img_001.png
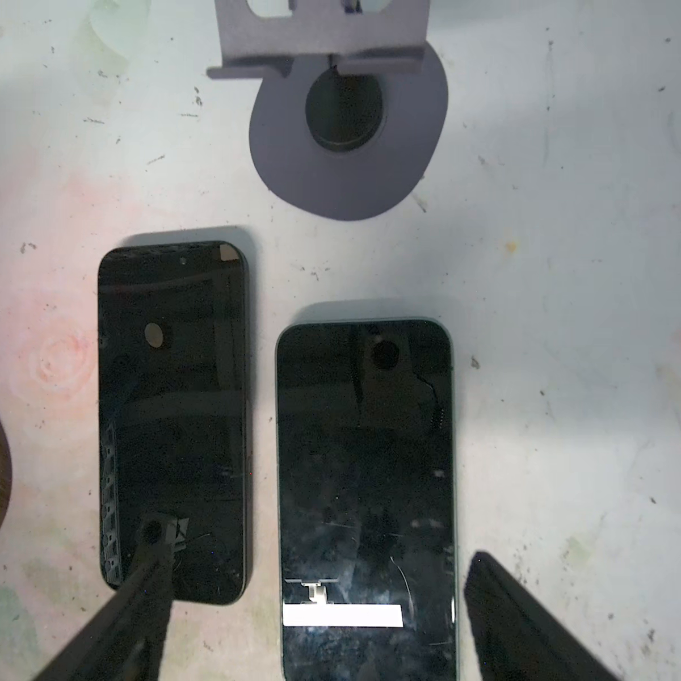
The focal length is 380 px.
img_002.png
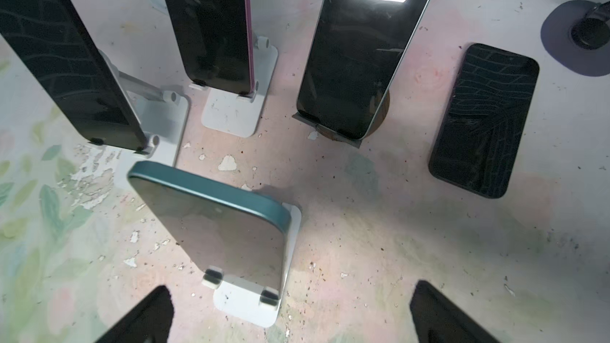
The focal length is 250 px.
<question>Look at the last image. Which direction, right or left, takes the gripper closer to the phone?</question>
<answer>right</answer>
